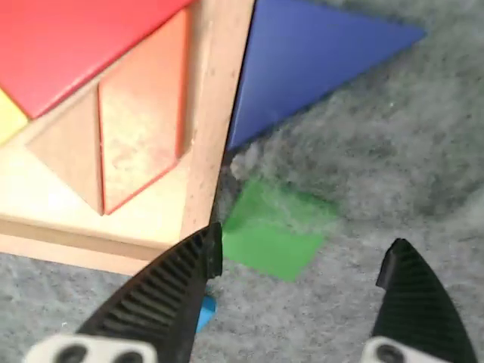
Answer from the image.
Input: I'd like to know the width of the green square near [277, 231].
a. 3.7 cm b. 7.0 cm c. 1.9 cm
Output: a
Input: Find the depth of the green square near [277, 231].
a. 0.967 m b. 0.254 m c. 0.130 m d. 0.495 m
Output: c
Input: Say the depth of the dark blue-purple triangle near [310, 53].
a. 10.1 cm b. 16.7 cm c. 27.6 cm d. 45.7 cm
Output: a
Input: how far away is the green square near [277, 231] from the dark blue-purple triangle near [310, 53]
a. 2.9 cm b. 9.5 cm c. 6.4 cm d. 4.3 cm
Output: c
